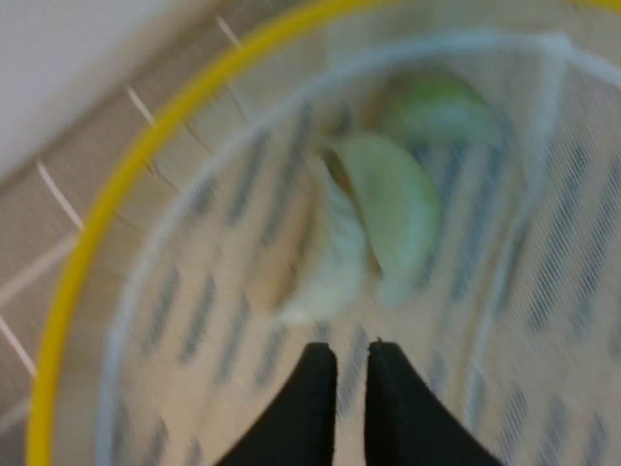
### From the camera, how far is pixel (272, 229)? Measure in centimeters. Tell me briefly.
Around 20.7 cm.

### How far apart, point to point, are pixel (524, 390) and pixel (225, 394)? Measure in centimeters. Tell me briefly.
~9.7 cm

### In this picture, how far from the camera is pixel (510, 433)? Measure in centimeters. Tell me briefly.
Looks like 18.1 cm.

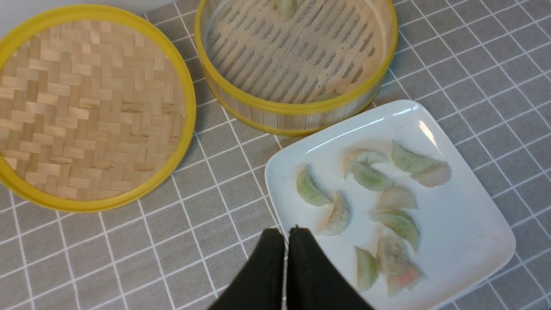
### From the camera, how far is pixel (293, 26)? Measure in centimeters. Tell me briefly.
Around 54.4 cm.

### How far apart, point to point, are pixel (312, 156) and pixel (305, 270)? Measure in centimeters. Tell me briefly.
~40.2 cm

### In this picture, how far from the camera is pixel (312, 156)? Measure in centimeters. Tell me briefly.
Looks like 48.8 cm.

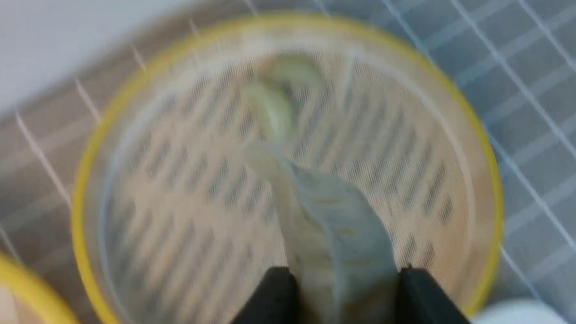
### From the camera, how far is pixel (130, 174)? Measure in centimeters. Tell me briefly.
Around 38.3 cm.

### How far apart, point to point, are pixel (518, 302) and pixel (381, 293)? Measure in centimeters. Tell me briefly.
~31.5 cm

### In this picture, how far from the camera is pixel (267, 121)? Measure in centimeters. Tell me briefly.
Looks like 39.1 cm.

